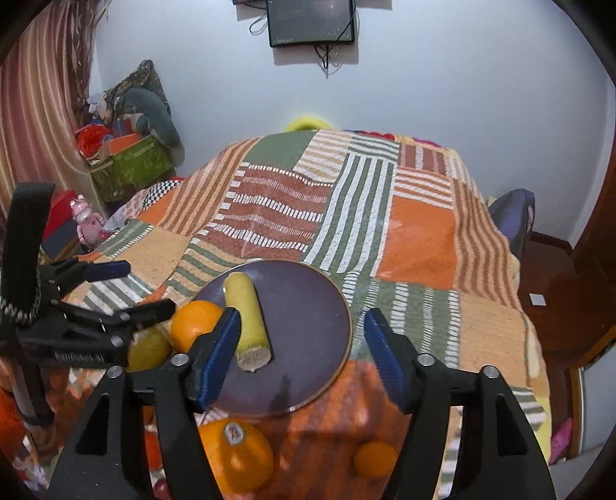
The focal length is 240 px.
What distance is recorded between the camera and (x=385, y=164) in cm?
43.7

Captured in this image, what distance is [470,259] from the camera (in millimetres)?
287

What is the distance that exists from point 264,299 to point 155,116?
1.469m

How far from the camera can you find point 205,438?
124mm

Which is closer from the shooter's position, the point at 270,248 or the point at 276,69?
the point at 270,248

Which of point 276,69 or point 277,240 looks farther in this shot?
point 276,69

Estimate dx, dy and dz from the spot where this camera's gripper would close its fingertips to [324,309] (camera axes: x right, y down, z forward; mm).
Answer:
(24, 21, 119)

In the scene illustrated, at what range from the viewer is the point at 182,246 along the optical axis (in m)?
0.382

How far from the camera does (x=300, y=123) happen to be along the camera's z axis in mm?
1083

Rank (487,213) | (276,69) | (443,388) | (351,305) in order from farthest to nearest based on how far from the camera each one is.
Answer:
(276,69)
(487,213)
(351,305)
(443,388)

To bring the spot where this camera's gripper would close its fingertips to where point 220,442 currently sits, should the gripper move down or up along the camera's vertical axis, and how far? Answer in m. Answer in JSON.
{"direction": "down", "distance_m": 0.094}

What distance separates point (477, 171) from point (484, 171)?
0.170 feet

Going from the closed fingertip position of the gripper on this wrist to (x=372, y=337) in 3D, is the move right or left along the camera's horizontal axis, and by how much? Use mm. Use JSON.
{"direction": "right", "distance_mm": 31}

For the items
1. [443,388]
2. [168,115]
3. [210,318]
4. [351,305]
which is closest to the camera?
[443,388]

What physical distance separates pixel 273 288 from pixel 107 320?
0.638 ft

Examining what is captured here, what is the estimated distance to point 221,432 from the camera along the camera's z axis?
128 millimetres

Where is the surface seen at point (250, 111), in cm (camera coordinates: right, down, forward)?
(-27.7, -78.2, 111.1)

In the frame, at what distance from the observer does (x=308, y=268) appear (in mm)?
287

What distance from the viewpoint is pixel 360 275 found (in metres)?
0.290

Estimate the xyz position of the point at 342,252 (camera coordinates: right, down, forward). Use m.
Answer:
(0.059, -0.004, 0.342)

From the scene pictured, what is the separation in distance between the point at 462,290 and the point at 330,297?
181 millimetres

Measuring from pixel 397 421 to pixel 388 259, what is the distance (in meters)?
0.214

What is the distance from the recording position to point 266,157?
1.463ft

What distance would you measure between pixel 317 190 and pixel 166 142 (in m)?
1.342

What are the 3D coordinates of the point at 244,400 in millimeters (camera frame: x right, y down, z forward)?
(-51, 132, 183)

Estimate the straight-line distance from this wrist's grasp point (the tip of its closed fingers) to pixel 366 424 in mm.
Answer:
119
